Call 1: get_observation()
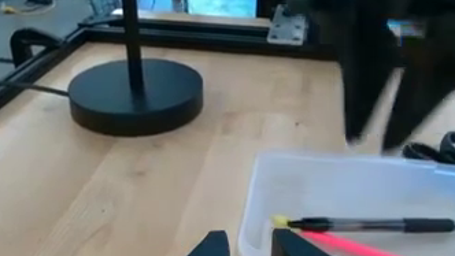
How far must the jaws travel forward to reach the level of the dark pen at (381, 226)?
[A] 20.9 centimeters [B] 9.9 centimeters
A
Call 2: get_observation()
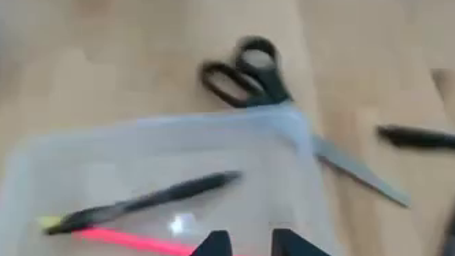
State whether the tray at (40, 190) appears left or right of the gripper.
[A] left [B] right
A
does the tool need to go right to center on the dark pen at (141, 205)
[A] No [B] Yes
A
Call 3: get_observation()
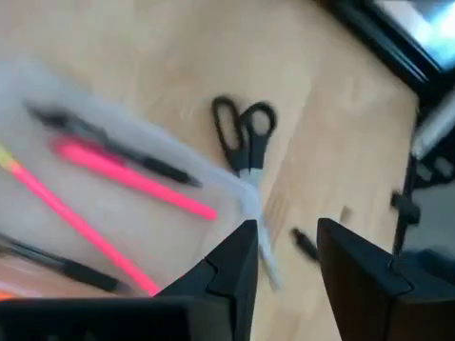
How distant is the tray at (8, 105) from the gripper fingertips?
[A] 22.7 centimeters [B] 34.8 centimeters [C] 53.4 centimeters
A
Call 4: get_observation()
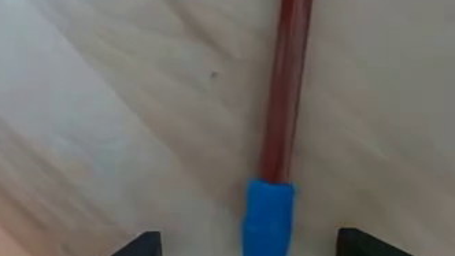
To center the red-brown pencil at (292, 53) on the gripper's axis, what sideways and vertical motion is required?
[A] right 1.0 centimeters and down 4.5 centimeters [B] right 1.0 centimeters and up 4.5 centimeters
B
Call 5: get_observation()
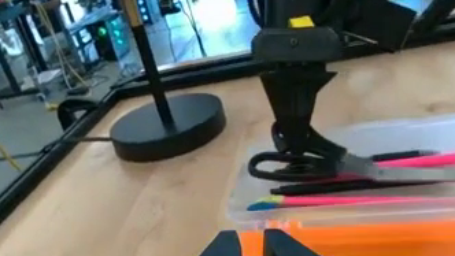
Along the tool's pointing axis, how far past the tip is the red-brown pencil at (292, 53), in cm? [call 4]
0.9 centimeters
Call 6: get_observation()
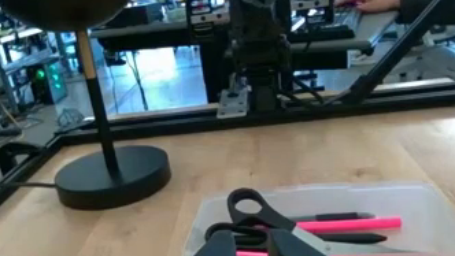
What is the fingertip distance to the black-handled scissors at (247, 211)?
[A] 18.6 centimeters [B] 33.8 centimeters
B
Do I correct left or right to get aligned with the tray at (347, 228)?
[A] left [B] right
B
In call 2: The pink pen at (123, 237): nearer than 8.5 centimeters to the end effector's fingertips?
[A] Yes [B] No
B
